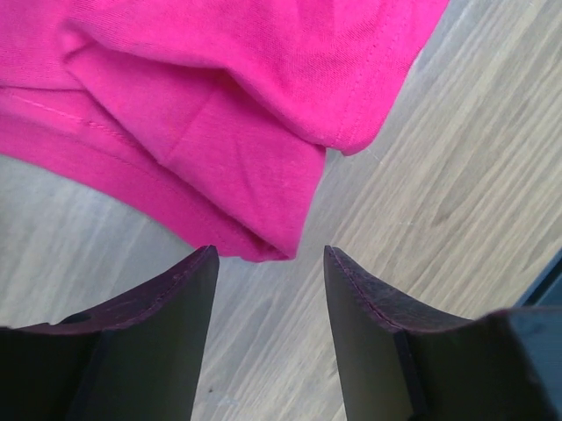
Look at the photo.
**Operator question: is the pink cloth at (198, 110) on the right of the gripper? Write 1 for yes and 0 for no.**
0

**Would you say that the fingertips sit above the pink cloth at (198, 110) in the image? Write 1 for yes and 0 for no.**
0

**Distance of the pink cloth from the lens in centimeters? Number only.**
14.2

